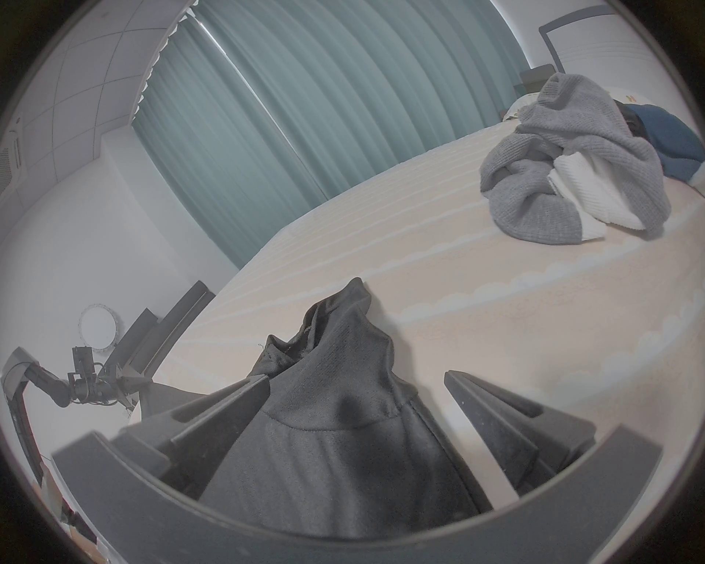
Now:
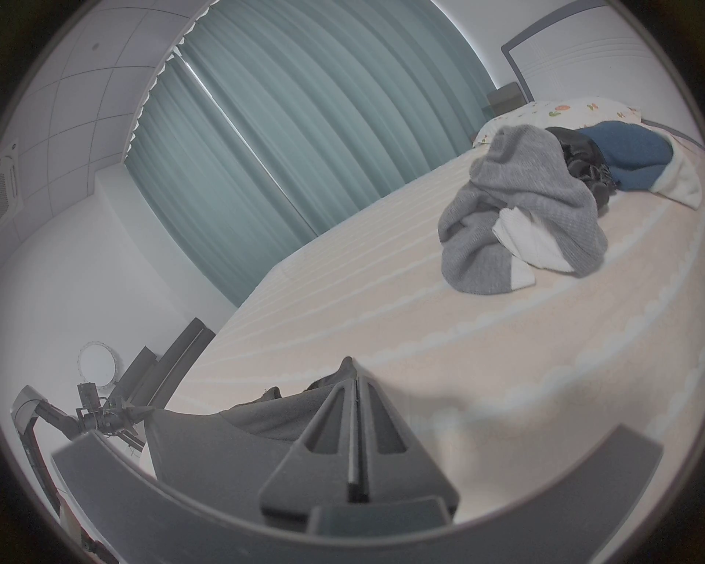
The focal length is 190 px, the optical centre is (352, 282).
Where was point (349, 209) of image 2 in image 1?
[365, 173]
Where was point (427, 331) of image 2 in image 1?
[480, 282]
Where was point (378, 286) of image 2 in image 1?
[404, 235]
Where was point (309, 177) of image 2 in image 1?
[325, 138]
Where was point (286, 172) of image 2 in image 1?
[300, 131]
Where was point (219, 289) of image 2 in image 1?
[225, 252]
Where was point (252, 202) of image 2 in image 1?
[262, 162]
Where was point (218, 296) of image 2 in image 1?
[223, 259]
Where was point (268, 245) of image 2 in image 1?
[277, 208]
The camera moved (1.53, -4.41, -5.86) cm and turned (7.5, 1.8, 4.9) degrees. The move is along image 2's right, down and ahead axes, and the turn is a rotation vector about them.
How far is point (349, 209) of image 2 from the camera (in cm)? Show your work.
Match in image 1: (365, 173)
Lens distortion: too large to triangulate
Estimated depth ≈ 136.0 cm
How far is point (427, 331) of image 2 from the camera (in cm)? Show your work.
Match in image 1: (480, 282)
Lens distortion: too large to triangulate
Estimated depth ≈ 19.2 cm
